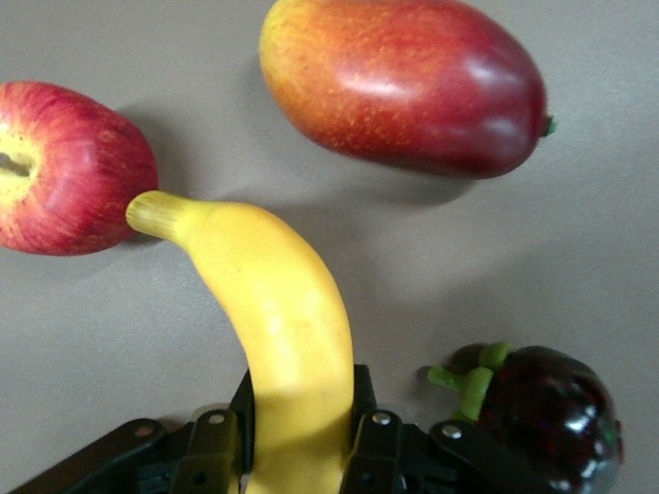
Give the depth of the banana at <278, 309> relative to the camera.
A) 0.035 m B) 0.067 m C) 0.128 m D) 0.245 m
C
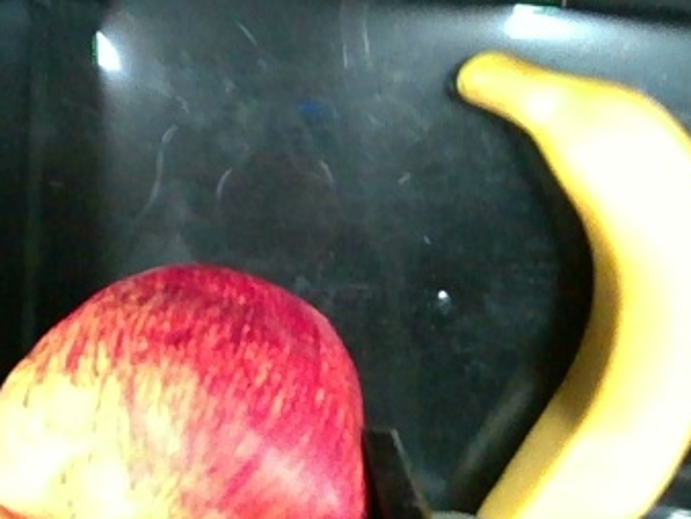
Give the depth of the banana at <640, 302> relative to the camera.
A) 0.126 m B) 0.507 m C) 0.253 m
C
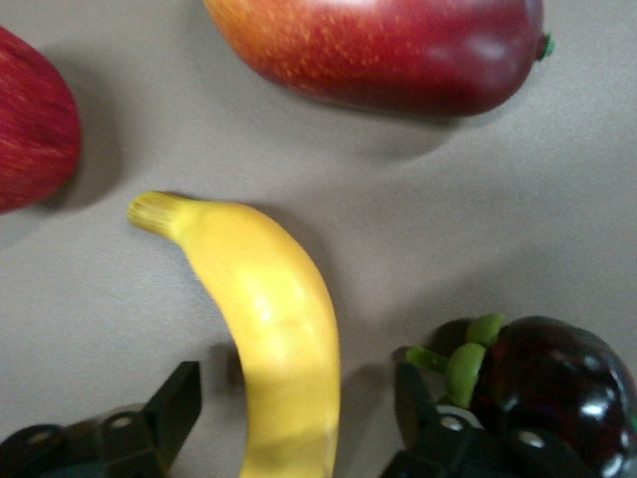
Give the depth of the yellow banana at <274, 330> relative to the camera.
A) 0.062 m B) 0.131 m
B
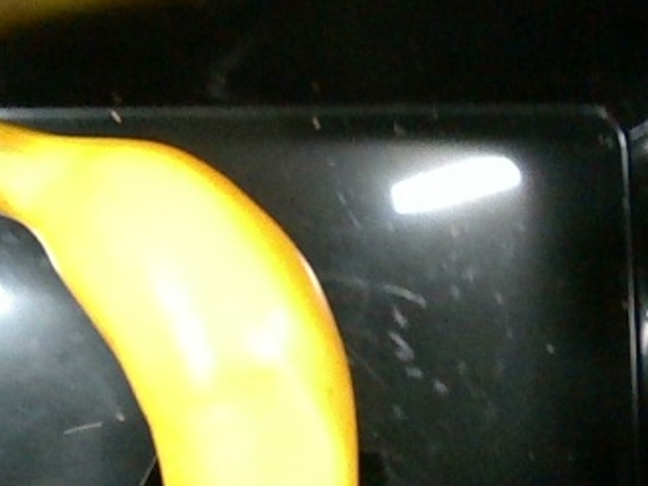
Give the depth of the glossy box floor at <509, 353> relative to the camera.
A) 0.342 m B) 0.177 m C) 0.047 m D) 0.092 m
B
